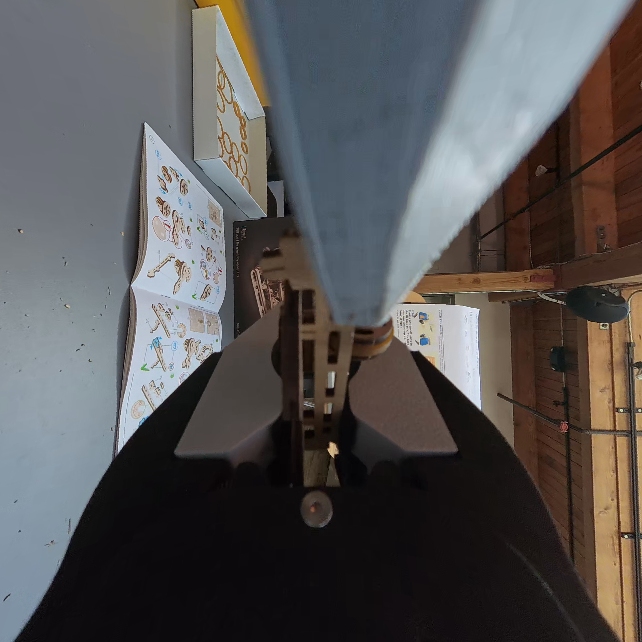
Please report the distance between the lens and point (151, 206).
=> The z-distance from the camera to point (151, 206) is 9.3 inches.
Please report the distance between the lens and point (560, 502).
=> The z-distance from the camera to point (560, 502) is 129.4 inches.
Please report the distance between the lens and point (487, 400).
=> The z-distance from the camera to point (487, 400) is 153.7 inches.
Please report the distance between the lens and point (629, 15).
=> The z-distance from the camera to point (629, 15) is 96.8 inches.
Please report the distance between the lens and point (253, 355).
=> The z-distance from the camera to point (253, 355) is 3.7 inches.
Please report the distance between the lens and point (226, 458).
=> The z-distance from the camera to point (226, 458) is 2.5 inches.
